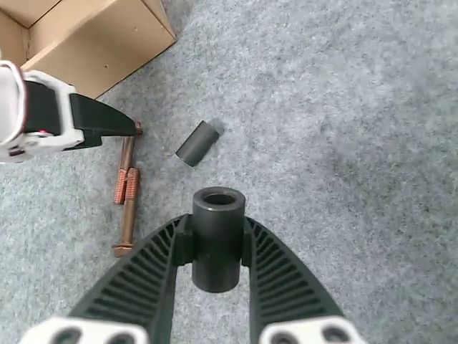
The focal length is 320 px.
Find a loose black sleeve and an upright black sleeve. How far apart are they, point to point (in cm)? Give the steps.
Loose black sleeve: pixel (197, 143), depth: about 24.8 cm
Upright black sleeve: pixel (218, 247), depth: about 11.6 cm
Gap in the image plane: about 5.4 cm
Depth gap = 24.8 - 11.6 = 13.2 cm
Straight-line distance = sqrt(gap in the image plane^2 + depth gap^2) = sqrt(5.4^2 + 13.2^2) = 14.3 cm
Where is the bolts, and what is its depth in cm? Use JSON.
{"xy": [127, 188], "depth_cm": 26.8}
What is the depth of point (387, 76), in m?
0.22
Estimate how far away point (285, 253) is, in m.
0.10
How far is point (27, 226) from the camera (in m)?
0.32
